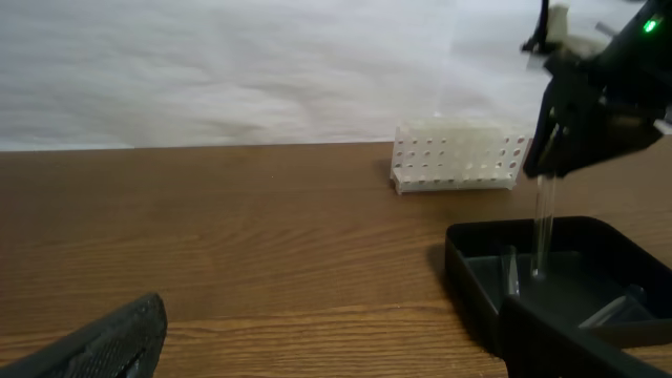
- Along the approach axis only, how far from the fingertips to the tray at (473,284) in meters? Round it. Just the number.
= 0.16
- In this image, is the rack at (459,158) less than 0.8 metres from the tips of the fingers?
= Yes.
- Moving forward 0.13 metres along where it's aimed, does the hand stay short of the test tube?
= Yes.
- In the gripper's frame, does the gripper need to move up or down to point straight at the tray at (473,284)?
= down
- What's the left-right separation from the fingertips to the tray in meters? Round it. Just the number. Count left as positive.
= -0.12
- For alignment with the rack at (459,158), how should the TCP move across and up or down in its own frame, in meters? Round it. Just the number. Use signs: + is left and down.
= [-0.17, 0.09]
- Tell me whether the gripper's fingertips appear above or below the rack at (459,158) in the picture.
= Below.
